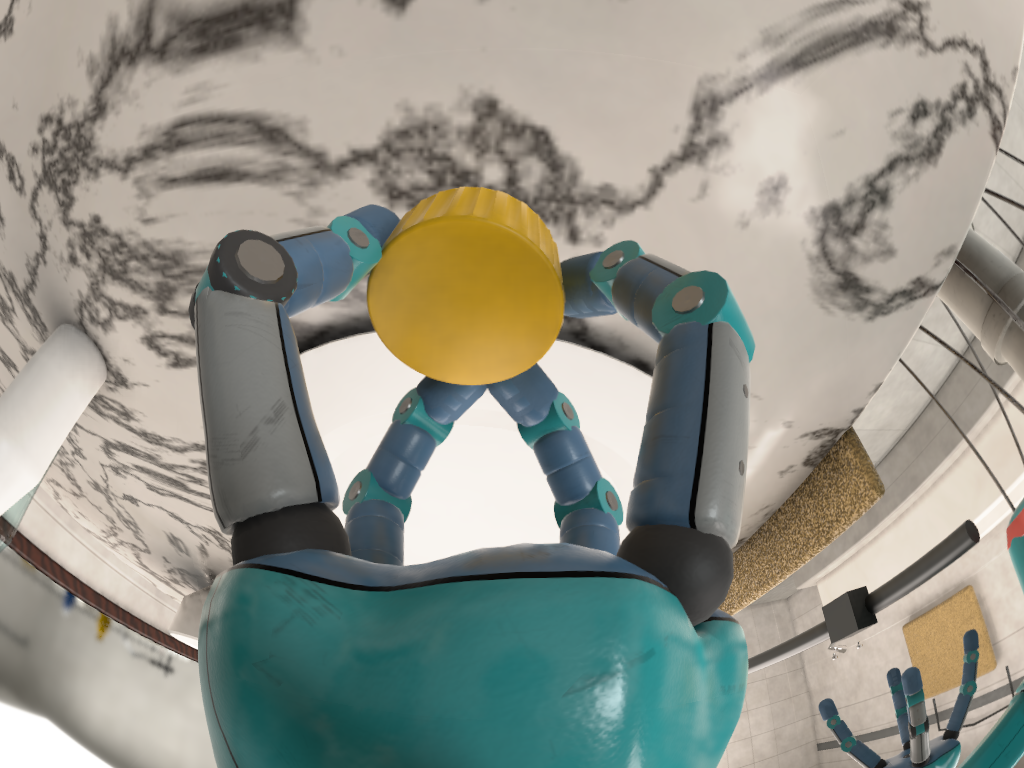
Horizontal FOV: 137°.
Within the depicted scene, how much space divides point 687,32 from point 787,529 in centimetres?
43.8

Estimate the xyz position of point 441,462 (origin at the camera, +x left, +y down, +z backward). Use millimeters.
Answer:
(52, 58, -310)

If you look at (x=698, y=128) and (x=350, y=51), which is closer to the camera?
(x=350, y=51)

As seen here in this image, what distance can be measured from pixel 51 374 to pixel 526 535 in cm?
44.1

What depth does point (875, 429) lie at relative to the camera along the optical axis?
1.731 metres

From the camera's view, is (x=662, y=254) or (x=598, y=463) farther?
(x=598, y=463)

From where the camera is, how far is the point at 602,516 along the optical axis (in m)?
0.107

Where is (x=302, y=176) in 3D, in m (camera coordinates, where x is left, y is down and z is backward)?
(0.099, -0.098, -0.170)

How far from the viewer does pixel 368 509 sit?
4.07 inches

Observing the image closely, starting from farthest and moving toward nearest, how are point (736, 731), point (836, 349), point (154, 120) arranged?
point (736, 731) → point (836, 349) → point (154, 120)

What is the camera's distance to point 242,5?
0.351 ft

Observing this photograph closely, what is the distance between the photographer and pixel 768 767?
2.440 metres

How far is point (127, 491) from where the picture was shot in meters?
0.404

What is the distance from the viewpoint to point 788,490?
36.1 centimetres

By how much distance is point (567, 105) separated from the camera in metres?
0.152

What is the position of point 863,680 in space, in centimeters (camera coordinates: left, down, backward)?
(-327.8, 276.5, -232.3)

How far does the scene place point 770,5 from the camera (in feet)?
0.353

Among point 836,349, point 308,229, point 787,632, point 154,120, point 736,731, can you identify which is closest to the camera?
point 308,229

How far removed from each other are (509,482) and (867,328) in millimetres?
293

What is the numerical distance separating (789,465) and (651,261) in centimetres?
35.0

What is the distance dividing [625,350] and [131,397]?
1.340ft

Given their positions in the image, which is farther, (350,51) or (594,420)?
(594,420)

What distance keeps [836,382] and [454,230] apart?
1.026 feet
